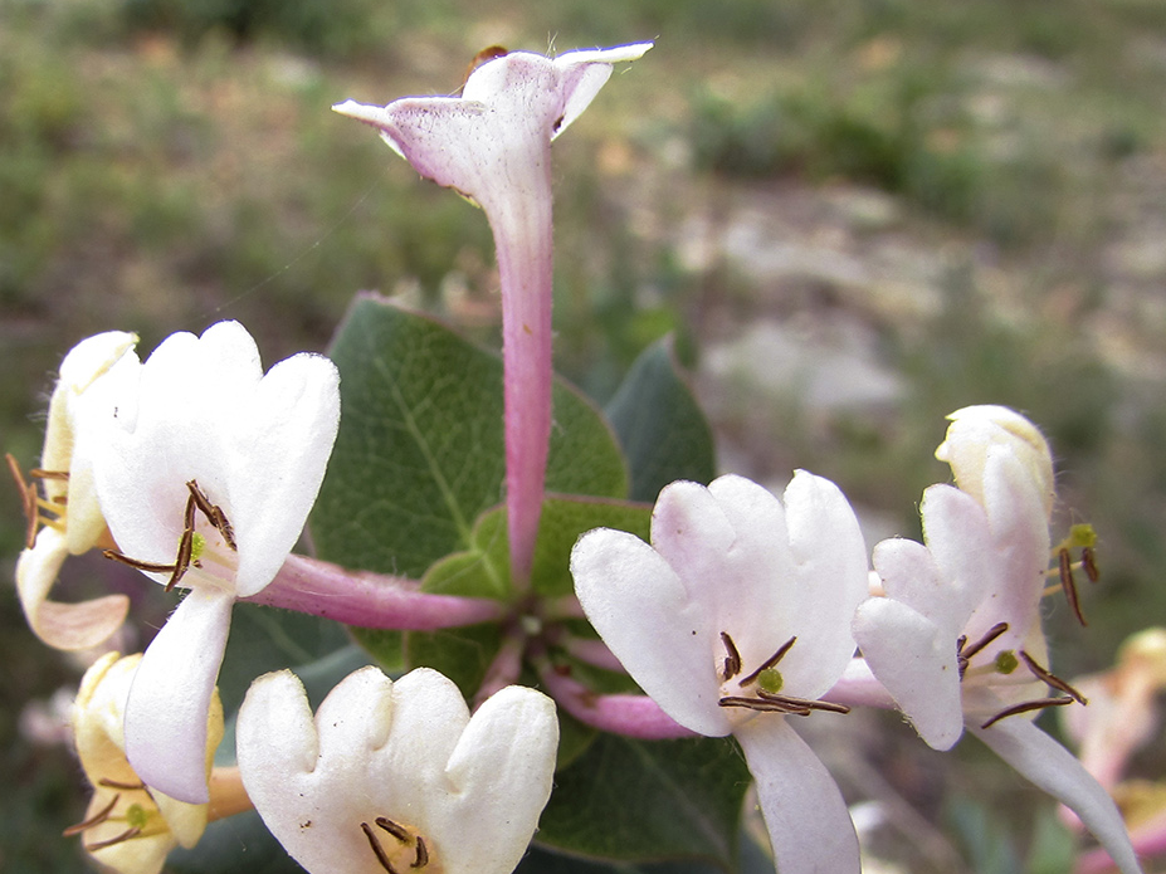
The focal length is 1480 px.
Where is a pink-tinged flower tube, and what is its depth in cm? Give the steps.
Location: (516, 206)
Edges: (494, 48), (526, 576)
Apparent size = √((526 − 494)² + (576 − 48)²) = 529 px
True size ≈ 3.1 cm
Distance from the camera = focal length × true size ÷ apparent size = 1480 × 3.1 ÷ 529 = 8.7 cm
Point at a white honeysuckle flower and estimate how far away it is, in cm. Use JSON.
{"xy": [394, 839], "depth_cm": 7.8}
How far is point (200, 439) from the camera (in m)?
0.079
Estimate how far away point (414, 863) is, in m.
0.078
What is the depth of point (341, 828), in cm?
7.7
